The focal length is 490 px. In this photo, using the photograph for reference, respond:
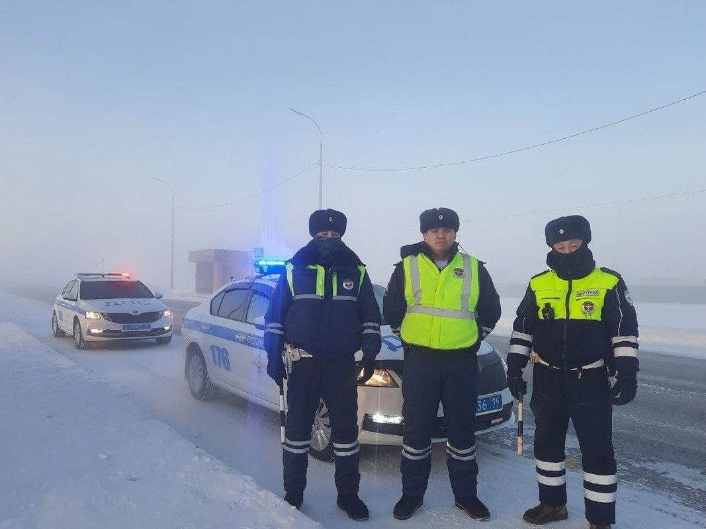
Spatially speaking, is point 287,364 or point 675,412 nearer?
point 287,364

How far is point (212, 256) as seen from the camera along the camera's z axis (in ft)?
147

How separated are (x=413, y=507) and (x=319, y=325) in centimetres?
144

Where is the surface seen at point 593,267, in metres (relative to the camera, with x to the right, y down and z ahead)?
(1.59, 0.02, 3.26)

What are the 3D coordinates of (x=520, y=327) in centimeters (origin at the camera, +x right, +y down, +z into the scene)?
(121, 46, 356)

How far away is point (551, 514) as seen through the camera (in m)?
3.39

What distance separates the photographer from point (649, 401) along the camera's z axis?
6931 millimetres

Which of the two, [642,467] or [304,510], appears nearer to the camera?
[304,510]

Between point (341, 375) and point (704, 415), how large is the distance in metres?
5.33

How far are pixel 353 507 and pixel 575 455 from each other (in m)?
2.50

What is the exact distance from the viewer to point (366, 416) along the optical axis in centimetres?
405

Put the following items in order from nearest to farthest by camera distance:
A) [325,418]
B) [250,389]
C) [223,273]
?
[325,418] < [250,389] < [223,273]

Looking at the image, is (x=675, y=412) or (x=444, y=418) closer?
(x=444, y=418)

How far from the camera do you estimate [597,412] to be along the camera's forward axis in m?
3.13

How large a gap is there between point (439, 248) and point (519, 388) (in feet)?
3.76

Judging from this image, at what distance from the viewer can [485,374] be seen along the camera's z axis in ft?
14.3

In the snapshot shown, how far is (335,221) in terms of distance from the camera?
375 centimetres

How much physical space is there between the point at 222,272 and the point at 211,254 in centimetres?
192

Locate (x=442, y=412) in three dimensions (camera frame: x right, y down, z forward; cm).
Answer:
(73, 121, 402)

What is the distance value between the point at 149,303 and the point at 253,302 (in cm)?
658

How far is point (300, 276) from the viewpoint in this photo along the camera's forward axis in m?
3.69

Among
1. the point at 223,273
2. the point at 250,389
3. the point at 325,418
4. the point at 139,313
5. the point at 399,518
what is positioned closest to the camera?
the point at 399,518

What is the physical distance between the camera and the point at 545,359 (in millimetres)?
3312
